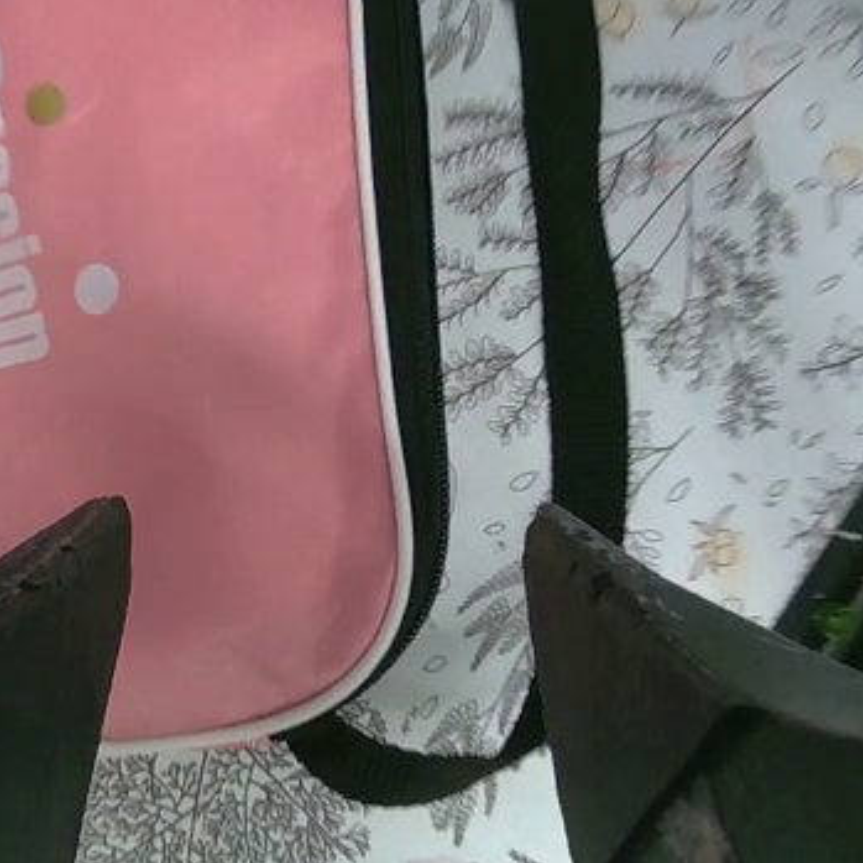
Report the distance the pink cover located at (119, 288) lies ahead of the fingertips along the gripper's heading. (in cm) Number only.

6.2

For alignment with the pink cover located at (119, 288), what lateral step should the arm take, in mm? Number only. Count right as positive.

-42

